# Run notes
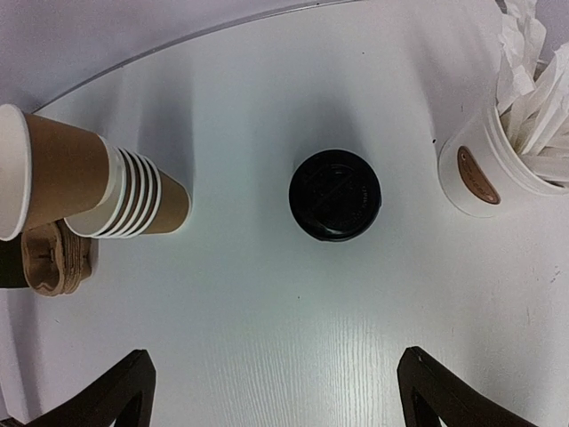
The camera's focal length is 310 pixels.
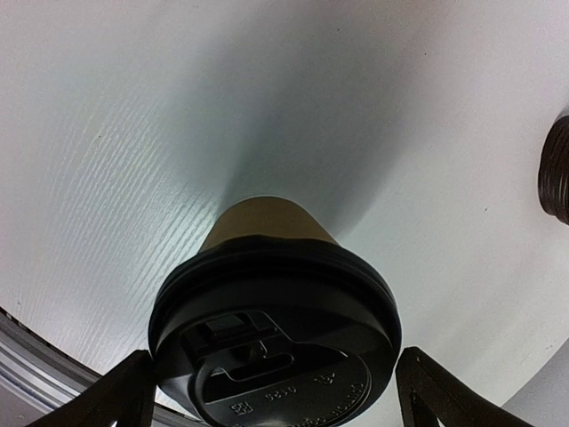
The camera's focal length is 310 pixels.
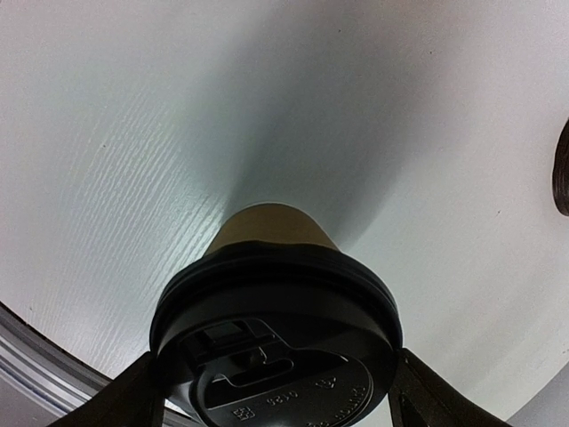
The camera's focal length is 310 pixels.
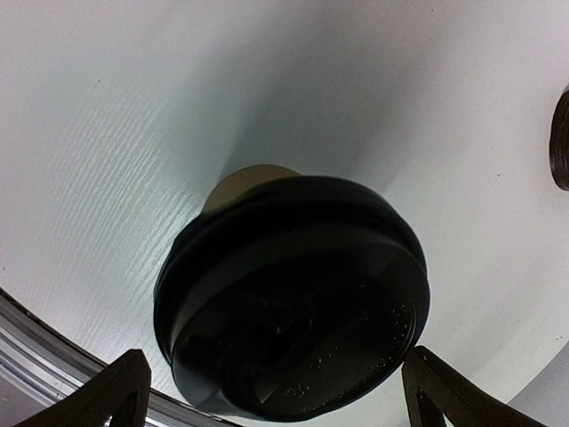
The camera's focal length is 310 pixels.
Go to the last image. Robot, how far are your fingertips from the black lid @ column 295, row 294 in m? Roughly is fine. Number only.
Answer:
0.04
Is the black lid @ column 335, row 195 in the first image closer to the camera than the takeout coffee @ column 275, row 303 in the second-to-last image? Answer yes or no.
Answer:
no
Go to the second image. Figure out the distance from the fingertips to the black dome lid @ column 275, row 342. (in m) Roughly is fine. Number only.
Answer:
0.03
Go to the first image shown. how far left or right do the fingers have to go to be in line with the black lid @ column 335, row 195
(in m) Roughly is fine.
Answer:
right by 0.06
